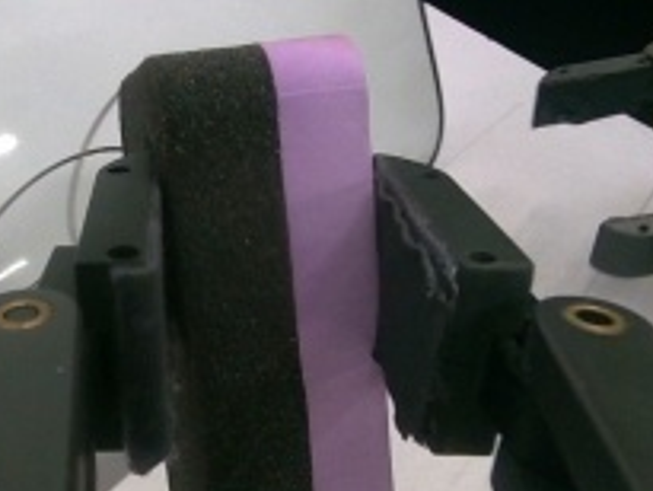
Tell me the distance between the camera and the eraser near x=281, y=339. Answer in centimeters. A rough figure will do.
11 centimetres.
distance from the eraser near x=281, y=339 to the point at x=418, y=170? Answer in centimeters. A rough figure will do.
4 centimetres.
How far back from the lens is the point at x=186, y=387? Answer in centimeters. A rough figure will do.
10 centimetres.
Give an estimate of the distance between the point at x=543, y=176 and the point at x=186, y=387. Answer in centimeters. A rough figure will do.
34 centimetres.
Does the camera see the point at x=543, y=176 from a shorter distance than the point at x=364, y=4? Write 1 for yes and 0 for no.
0
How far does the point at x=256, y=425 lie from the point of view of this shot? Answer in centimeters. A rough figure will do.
10 centimetres.
